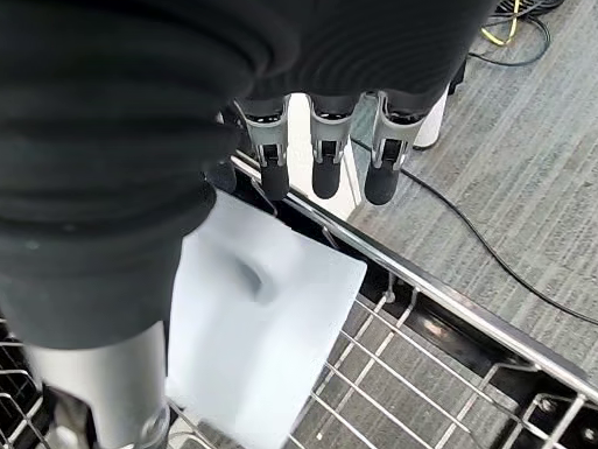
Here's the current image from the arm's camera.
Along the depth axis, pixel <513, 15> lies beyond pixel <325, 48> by 0.642 meters.
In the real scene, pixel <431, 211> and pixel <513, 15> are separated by 0.404 meters, point to point.
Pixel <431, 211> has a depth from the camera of 0.649 meters.
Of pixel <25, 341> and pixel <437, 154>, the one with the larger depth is pixel <437, 154>.
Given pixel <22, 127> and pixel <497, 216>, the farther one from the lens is pixel <497, 216>.
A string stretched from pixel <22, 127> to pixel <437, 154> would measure 0.704 meters.
